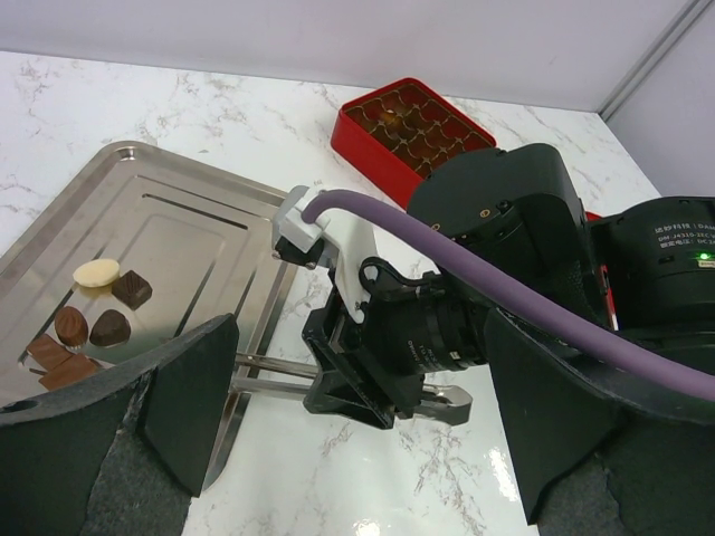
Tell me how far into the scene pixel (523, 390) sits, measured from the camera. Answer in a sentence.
It's about 11.5 centimetres away.
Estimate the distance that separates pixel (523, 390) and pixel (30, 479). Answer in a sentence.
It's about 10.4 centimetres.
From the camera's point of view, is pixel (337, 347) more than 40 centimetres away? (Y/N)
N.
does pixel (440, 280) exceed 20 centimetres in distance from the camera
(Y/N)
Y.
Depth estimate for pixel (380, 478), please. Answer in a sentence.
I'd estimate 39.7 centimetres.
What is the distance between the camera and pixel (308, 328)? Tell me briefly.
25.2 centimetres from the camera.
